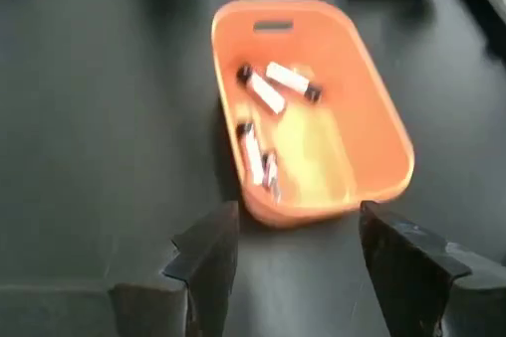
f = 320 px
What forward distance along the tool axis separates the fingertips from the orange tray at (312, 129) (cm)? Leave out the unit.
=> 16
